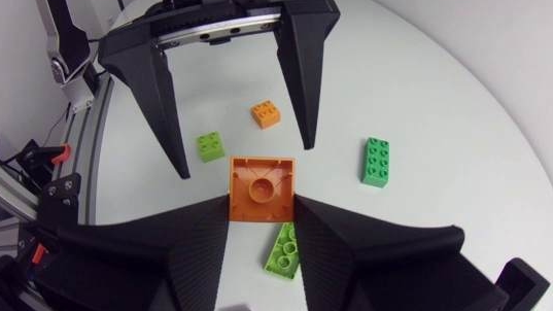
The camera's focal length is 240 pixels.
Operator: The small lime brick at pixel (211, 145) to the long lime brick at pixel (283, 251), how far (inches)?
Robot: 6.3 inches.
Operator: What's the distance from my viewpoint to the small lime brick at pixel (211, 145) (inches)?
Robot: 11.7 inches.
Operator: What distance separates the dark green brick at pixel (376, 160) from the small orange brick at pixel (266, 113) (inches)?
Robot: 6.4 inches.
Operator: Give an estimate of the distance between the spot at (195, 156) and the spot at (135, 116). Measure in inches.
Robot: 6.3 inches.
